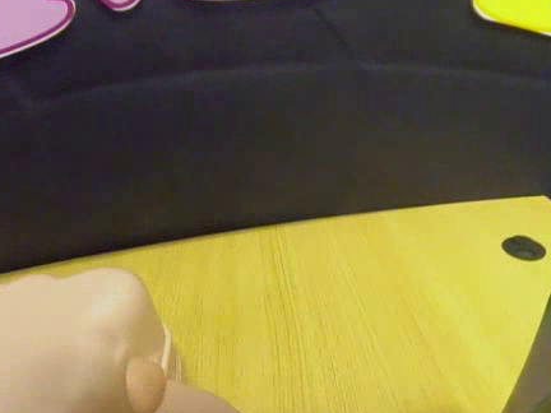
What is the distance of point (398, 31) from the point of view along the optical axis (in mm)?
383

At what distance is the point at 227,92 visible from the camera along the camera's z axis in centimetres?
41.4

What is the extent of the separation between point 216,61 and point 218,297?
277mm

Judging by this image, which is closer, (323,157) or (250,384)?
(250,384)

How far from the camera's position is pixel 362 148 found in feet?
1.555

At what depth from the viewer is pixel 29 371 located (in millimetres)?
150

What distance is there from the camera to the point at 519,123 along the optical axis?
0.469 m

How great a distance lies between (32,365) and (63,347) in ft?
0.062

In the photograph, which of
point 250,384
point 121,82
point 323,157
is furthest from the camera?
point 323,157

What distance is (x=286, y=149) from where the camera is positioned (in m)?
0.470

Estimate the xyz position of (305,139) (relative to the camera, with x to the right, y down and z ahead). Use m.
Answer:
(0.033, -0.088, 0.461)

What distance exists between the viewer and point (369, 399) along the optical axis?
0.888 ft

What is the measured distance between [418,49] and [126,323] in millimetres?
404

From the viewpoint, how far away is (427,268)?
419 mm

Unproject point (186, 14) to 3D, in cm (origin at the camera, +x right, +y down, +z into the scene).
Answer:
(-8.8, -21.6, 35.3)

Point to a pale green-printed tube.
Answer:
(550, 393)

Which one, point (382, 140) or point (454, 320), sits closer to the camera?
point (454, 320)

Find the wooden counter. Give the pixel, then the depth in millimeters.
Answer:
(343, 335), 343 millimeters

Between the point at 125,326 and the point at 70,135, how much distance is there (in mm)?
305
